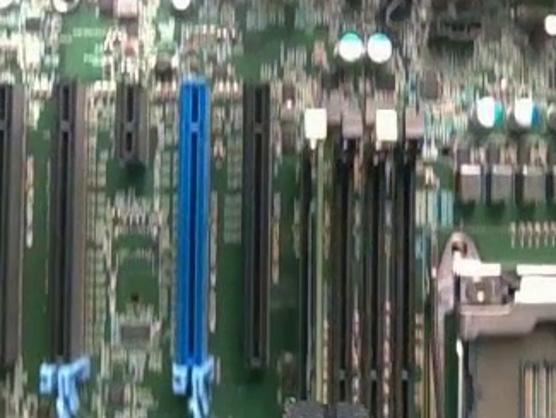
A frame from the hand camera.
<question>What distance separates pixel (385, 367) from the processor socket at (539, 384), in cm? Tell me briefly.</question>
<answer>Estimated: 5.2 cm.</answer>
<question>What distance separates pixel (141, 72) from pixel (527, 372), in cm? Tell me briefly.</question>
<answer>Estimated: 16.4 cm.</answer>
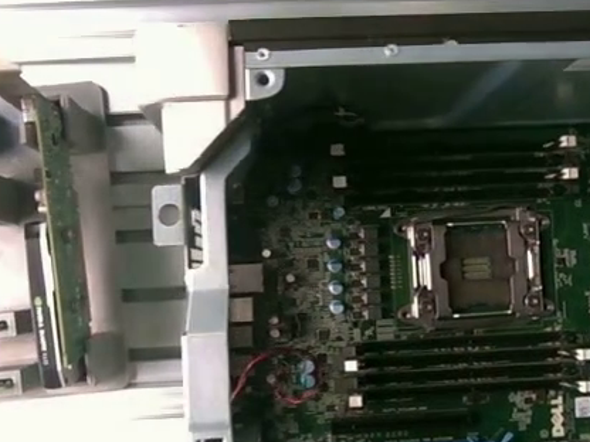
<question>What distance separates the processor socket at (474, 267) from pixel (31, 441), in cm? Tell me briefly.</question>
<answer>Estimated: 31.5 cm.</answer>
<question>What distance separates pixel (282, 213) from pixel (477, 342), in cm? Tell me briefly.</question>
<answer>Estimated: 15.1 cm.</answer>
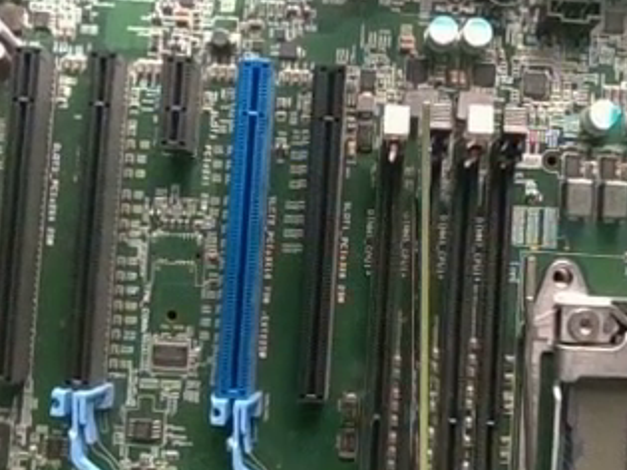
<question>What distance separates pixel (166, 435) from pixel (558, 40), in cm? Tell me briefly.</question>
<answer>Estimated: 15.5 cm.</answer>
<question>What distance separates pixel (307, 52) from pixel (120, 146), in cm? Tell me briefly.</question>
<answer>Estimated: 5.8 cm.</answer>
